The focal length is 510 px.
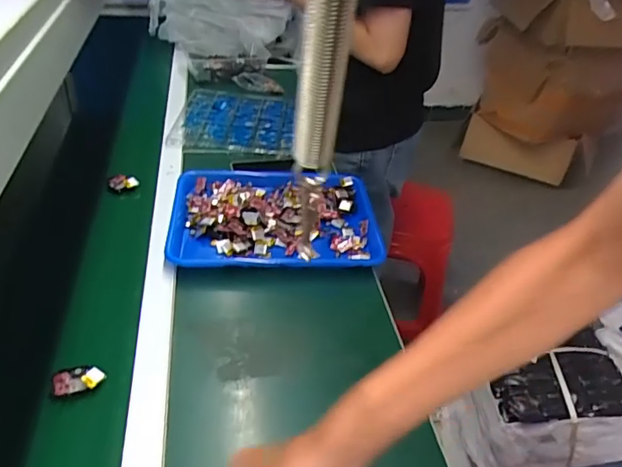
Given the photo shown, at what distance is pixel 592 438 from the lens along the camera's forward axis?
0.911m

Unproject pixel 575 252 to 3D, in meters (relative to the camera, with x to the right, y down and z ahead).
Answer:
(0.191, 0.013, 0.366)

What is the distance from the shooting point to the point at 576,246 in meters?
0.366

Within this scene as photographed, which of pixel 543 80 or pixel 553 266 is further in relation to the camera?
pixel 543 80

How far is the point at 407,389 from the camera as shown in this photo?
37.6cm

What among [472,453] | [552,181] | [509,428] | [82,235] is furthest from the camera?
[552,181]

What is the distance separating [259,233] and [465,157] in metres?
1.870

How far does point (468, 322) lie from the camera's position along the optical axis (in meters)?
0.382

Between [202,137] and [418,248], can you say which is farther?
[418,248]

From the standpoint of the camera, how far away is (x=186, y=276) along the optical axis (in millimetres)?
718

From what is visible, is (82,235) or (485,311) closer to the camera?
(485,311)

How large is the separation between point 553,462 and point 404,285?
79.6cm

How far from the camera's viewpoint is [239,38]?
1.388 metres

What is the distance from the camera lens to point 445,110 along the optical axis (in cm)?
261.3

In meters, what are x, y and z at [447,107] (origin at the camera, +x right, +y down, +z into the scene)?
(0.711, -0.654, 2.636)

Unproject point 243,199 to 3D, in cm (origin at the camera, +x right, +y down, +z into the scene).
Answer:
(-11.4, -5.8, 86.1)

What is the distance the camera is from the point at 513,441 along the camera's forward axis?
0.921 m

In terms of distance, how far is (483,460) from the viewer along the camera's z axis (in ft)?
3.246

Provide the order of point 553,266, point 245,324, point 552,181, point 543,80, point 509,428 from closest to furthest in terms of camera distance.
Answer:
point 553,266, point 245,324, point 509,428, point 543,80, point 552,181

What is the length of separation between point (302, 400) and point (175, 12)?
1156 millimetres

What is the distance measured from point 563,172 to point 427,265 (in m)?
1.438

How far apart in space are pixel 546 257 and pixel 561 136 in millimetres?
2206

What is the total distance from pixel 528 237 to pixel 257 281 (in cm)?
193.1
